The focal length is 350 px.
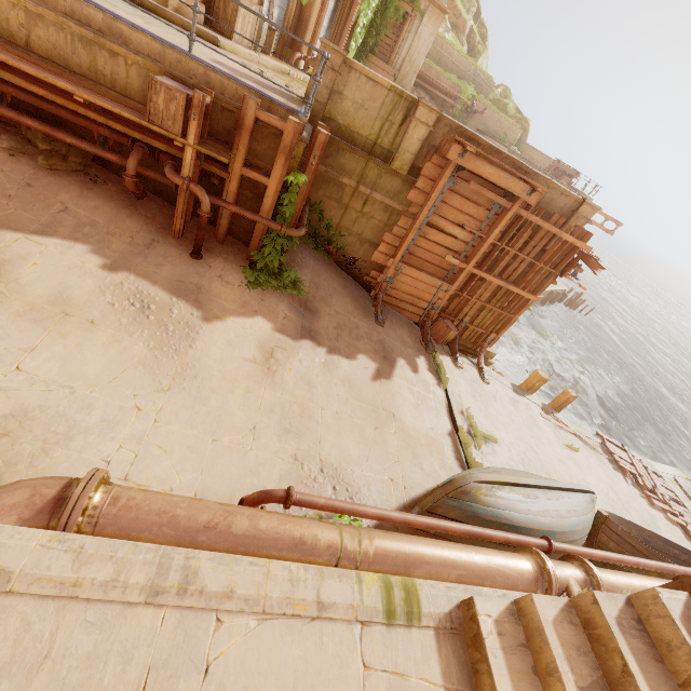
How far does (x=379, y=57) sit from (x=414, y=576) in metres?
20.6

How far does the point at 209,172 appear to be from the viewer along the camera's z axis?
6773 mm

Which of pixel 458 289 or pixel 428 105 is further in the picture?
pixel 458 289

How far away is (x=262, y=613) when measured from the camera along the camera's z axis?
2469 mm

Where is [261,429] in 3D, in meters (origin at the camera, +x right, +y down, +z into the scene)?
(-1.35, 1.35, 5.58)

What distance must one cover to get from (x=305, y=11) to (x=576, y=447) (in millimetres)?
17887

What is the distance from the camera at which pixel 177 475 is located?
14.5 feet

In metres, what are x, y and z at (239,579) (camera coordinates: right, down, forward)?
(-0.78, 1.71, 2.52)

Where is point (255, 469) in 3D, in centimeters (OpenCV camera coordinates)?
(-132, 181, 505)

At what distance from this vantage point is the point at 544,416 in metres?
12.5

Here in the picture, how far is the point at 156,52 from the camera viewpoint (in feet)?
18.6

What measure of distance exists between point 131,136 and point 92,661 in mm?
7412

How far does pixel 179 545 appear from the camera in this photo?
3.24 meters

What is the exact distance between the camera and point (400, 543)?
406cm

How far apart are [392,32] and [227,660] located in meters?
21.8

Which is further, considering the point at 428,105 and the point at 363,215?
the point at 363,215

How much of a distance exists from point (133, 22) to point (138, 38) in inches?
24.5

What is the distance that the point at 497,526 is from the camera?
552 cm

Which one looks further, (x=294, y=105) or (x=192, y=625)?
(x=294, y=105)

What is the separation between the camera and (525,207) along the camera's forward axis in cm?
915

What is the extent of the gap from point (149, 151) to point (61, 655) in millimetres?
7116

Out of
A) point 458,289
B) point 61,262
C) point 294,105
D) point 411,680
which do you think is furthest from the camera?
point 458,289

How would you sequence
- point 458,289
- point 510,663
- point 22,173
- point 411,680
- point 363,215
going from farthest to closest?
1. point 458,289
2. point 363,215
3. point 22,173
4. point 510,663
5. point 411,680
